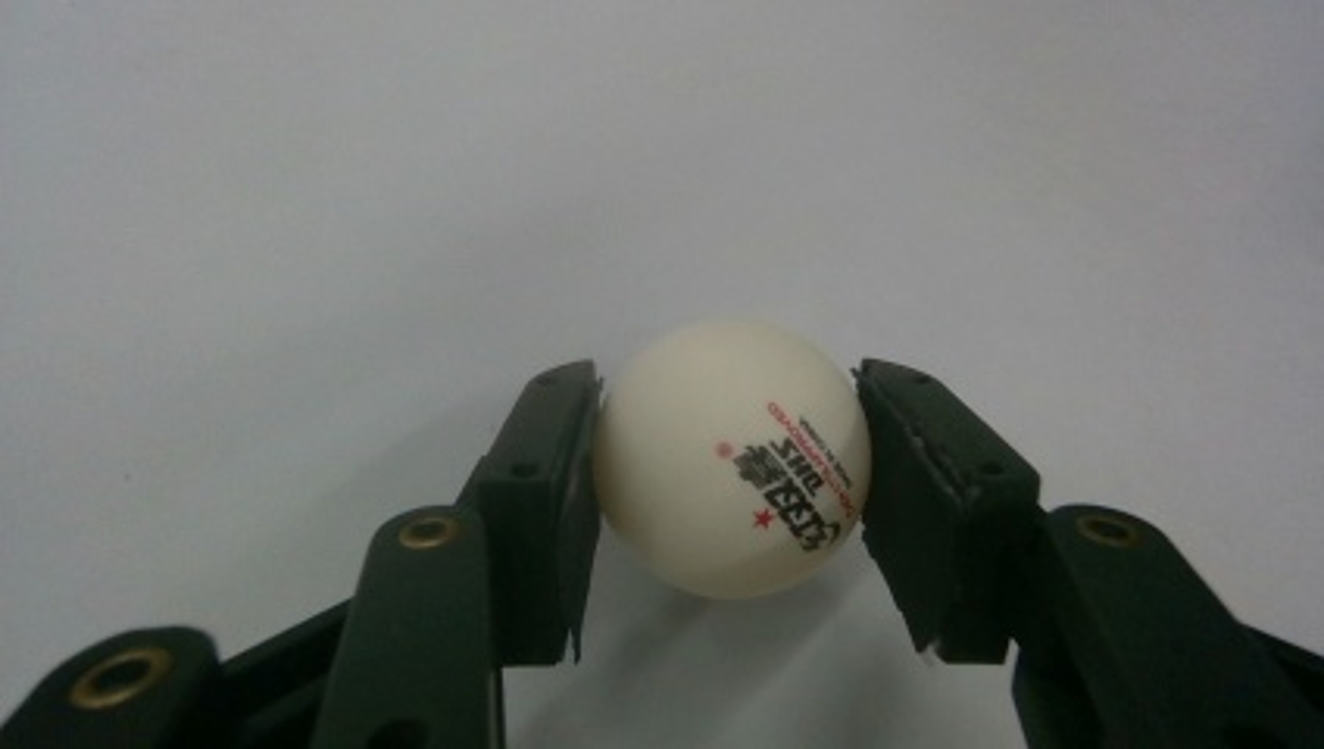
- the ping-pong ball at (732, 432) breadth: 3.3 cm.
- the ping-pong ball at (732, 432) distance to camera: 7.2 cm.
